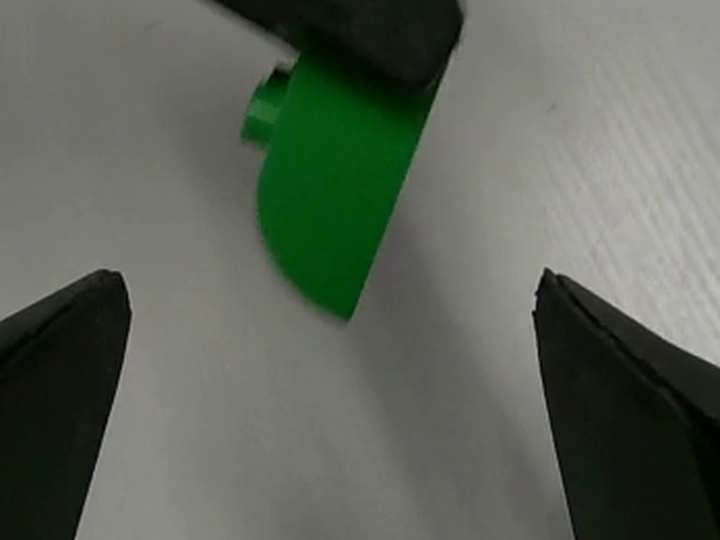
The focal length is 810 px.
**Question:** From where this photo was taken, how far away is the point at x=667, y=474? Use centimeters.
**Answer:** 9.0 centimeters

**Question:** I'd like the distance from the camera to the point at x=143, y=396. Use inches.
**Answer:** 13.4 inches

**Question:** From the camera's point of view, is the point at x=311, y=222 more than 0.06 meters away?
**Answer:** yes

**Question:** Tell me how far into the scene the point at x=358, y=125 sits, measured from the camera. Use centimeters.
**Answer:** 10.8 centimeters

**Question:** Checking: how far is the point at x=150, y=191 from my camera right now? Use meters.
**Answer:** 0.355 meters

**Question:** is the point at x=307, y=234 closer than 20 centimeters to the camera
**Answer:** yes

